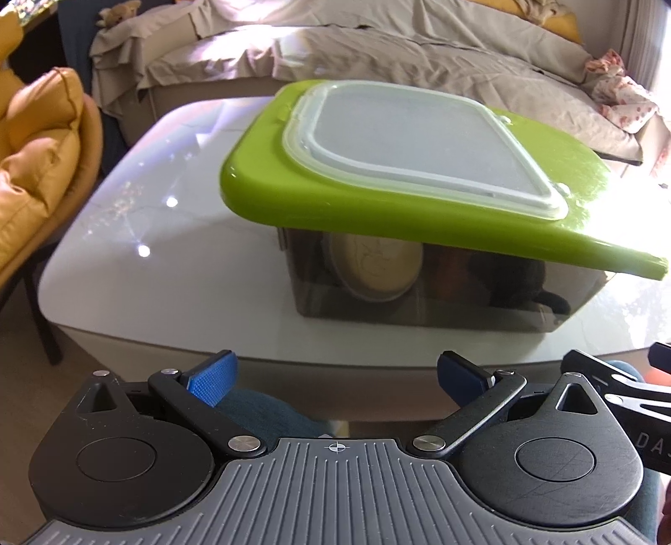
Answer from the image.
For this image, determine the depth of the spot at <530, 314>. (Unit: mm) 258 millimetres
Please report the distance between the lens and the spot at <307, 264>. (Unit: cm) 22.1 centimetres
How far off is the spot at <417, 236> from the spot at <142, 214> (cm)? 37.4 centimetres
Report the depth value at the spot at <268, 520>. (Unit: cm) 4.0 centimetres
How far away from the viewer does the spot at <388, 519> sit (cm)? 4.1 centimetres
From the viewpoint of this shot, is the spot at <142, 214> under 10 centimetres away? No
